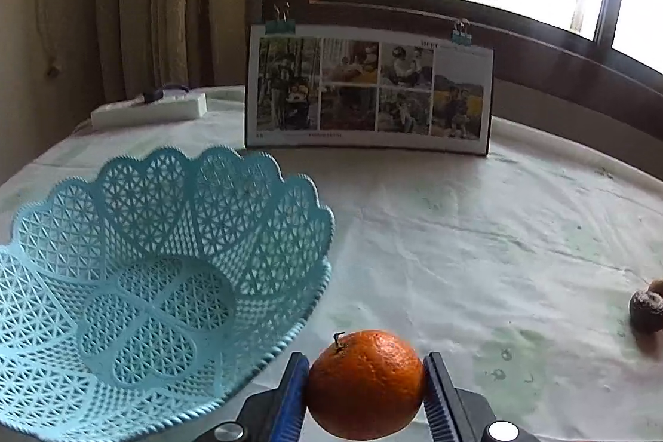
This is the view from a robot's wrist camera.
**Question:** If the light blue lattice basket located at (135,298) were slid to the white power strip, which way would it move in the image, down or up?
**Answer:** up

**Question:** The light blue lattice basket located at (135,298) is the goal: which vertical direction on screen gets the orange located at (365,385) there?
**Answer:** up

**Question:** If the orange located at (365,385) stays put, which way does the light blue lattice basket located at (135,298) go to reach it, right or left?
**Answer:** right

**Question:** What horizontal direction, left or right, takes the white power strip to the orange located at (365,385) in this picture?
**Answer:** right

